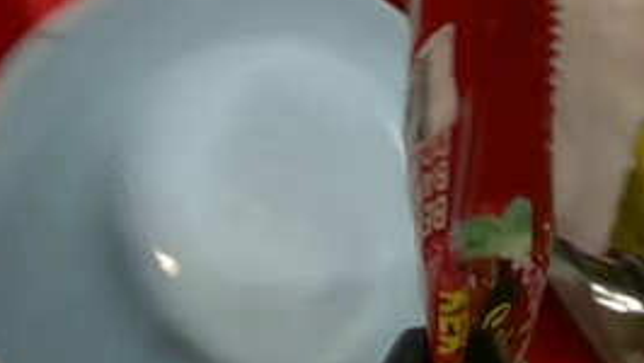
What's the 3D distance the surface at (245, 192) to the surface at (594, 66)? approximately 0.102 m
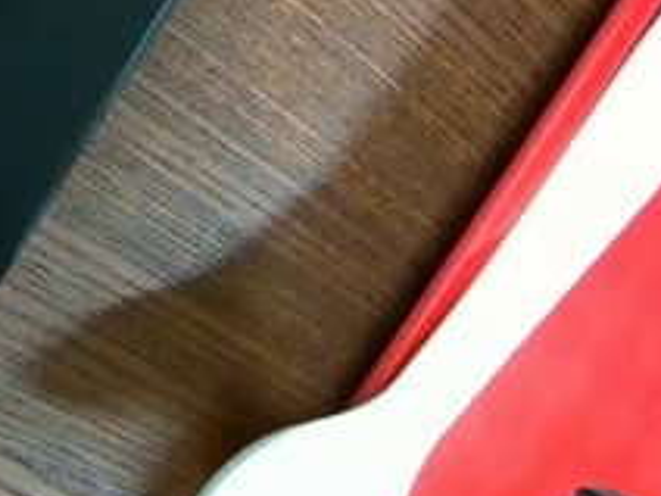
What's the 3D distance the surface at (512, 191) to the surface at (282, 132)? approximately 0.041 m
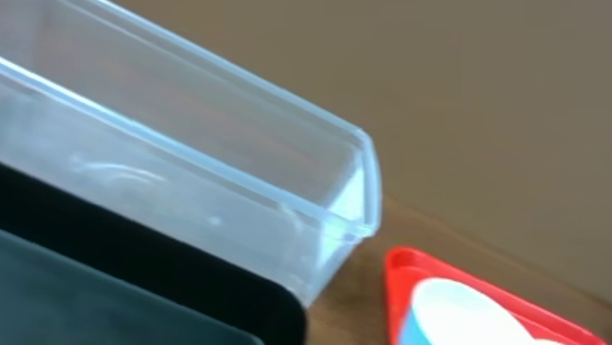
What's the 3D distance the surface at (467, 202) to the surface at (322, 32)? approximately 0.270 m
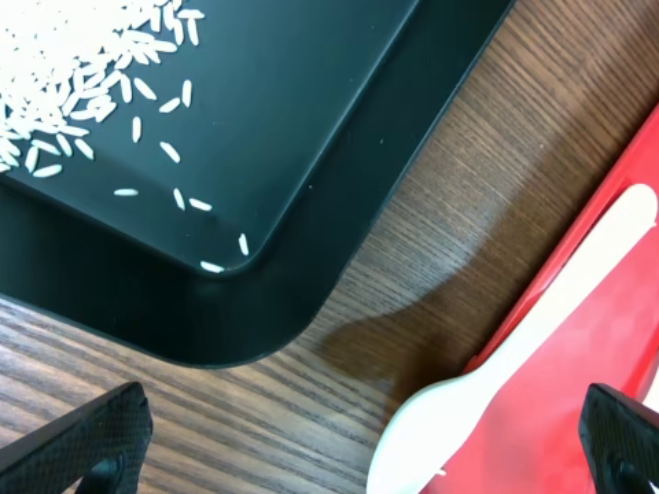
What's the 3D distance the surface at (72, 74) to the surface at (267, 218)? approximately 0.064 m
